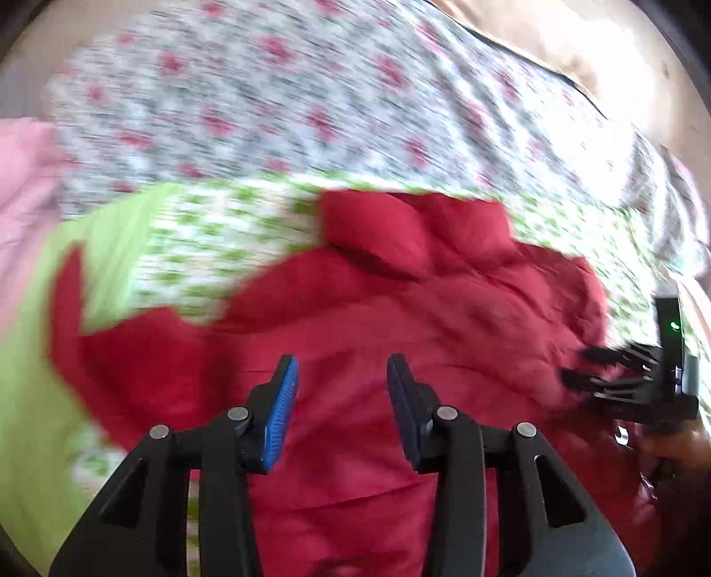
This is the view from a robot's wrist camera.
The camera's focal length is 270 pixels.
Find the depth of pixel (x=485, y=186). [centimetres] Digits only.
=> 40.6
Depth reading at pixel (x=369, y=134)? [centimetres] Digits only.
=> 33.6
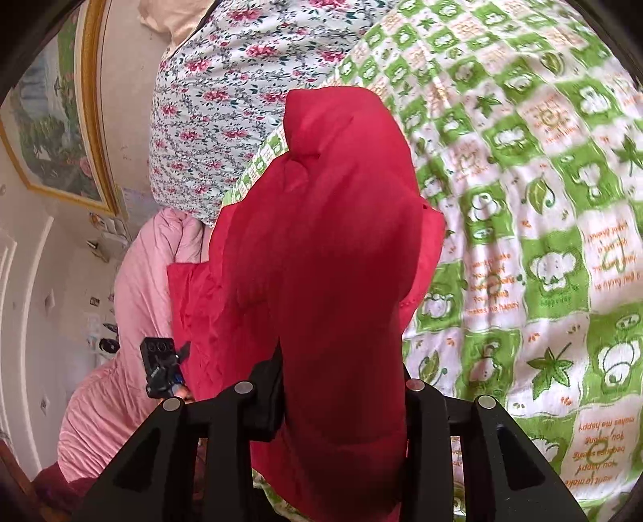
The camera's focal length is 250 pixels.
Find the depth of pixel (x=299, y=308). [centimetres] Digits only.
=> 9.3
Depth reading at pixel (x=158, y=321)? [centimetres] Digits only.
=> 71.4
